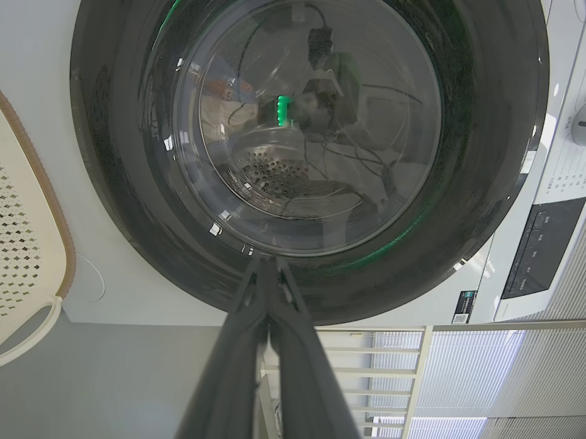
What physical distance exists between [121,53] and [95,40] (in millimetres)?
25

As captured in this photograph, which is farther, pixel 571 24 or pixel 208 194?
pixel 208 194

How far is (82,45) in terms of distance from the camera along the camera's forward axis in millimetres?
249

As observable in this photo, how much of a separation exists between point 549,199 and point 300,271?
28.8 cm

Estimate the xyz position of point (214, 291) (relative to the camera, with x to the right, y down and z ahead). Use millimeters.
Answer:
(-98, 91, 367)

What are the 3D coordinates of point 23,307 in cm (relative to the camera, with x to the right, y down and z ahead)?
(-32.2, 10.6, 32.8)

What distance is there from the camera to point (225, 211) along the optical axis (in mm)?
378

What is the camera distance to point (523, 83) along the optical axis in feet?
0.803

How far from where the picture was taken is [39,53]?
286 millimetres

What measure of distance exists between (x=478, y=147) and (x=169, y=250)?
344 millimetres

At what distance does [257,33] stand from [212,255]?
0.249 m

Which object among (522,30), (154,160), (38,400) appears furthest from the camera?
(38,400)

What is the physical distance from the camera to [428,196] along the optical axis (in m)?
0.320

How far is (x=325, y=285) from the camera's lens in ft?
1.195

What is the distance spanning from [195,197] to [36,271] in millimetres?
236

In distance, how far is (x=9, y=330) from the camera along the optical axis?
0.299 meters

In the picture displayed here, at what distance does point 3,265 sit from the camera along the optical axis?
362 mm

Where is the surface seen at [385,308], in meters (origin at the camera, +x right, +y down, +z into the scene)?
(0.111, 0.108, 0.369)

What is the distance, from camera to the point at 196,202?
1.164 ft

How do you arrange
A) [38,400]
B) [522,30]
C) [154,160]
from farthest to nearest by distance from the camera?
[38,400], [154,160], [522,30]

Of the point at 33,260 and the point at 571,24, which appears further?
the point at 33,260

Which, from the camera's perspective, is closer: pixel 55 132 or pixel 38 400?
pixel 55 132

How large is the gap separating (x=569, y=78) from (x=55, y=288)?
0.601 m
